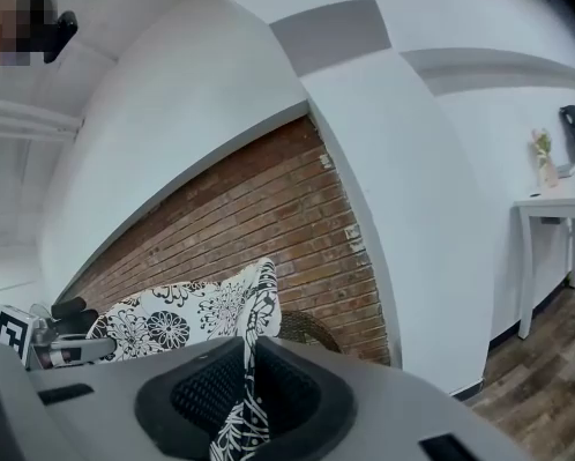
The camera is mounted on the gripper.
**What's the distance between the surface at 338,172 and the surface at 341,106?**
Roughly 252 mm.

**What's the distance between the surface at 386,199 and the surface at 148,246?**
Roughly 1279 mm.

**What's the distance between the surface at 326,398 and the surface at 173,218?**
Roughly 1062 mm.

**Tell me the distance from the viewpoint to the surface at 386,199.**
Looks like 518 mm.

